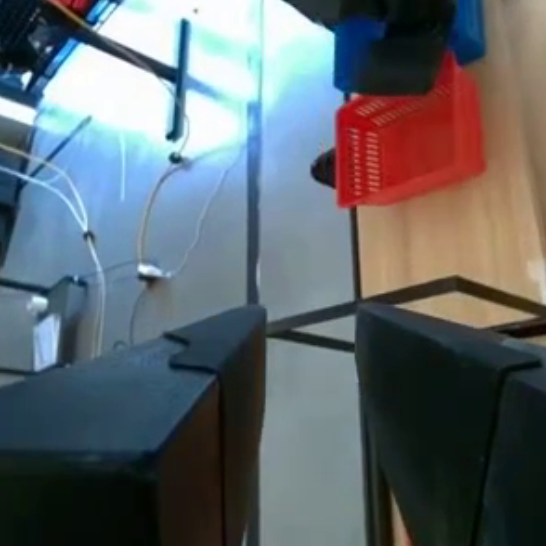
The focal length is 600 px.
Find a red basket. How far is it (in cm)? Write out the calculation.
Pixel: (409, 136)
Edge pixels: (336, 155), (478, 110)
Apparent size = sqrt((478 - 336)^2 + (155 - 110)^2) = 149 px
Physical size ≈ 14.9 cm
Distance from the camera = focal length * physical size / apparent size = 600 * 14.9 / 149 = 60.0 cm
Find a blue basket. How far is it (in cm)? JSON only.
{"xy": [467, 38], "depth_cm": 58.3}
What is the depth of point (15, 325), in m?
3.700
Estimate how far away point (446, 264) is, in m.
0.589
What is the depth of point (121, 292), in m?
3.025
